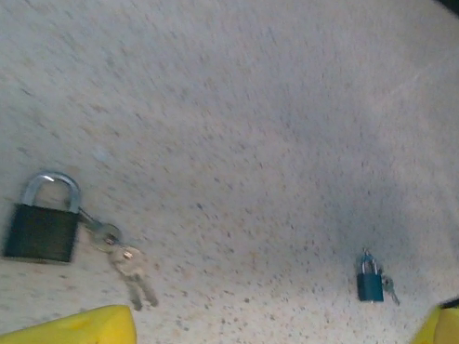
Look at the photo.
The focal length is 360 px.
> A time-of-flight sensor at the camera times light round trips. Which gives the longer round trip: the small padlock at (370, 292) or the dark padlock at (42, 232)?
The small padlock.
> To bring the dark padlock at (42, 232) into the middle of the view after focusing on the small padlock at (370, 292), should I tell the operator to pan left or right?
Left.
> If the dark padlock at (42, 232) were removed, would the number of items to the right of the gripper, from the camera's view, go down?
No.
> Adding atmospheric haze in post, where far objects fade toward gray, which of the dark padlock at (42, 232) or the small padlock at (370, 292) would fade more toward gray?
The small padlock.
